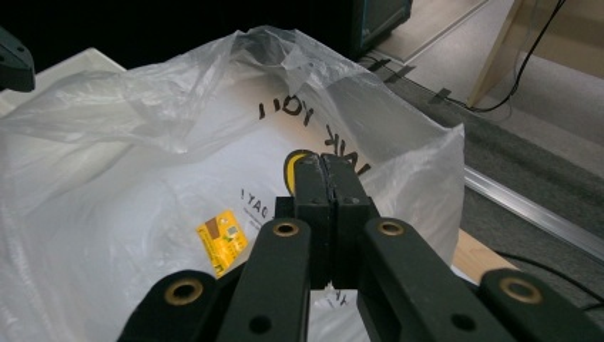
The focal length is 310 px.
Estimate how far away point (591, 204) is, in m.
1.146
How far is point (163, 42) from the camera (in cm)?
125.5
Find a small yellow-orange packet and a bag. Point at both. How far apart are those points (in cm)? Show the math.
Small yellow-orange packet: at (222, 241), depth: about 30.2 cm
Bag: at (143, 214), depth: about 42.3 cm
Difference across the image: about 14.1 cm
Depth difference = 42.3 - 30.2 = 12.1 cm
Distance = sqrt(difference across the image^2 + depth difference^2) = sqrt(14.1^2 + 12.1^2) = 18.6 cm
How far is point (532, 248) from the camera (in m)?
1.068
